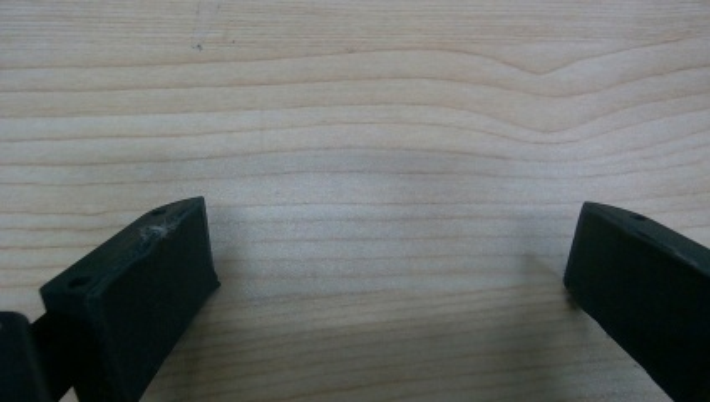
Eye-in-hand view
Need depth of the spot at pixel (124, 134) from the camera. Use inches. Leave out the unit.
4.6
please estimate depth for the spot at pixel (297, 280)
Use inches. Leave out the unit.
3.9
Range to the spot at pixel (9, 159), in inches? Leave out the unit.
4.4
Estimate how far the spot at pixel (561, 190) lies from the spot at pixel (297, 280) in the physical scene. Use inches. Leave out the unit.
3.3
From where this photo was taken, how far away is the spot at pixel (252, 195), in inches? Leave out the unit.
4.3
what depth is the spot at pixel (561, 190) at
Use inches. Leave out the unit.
4.3
